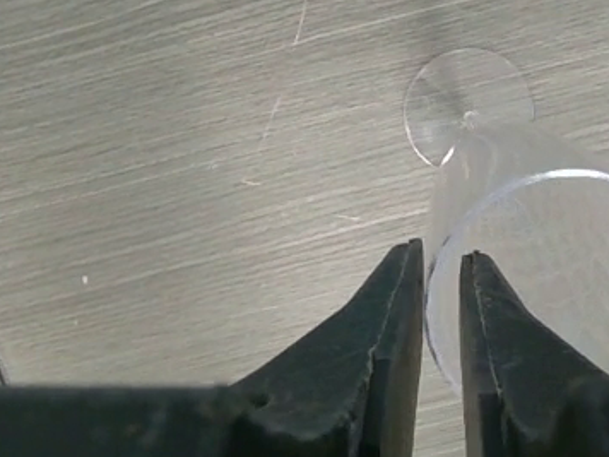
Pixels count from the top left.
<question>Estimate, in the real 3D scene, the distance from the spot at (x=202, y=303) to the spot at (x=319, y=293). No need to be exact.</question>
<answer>It's about 6 cm.</answer>
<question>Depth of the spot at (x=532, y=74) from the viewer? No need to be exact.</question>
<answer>Close to 32 cm.</answer>
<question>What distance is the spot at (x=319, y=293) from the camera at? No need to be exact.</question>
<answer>37 cm from the camera.</answer>
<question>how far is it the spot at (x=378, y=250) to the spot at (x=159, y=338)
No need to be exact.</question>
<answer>I get 12 cm.</answer>
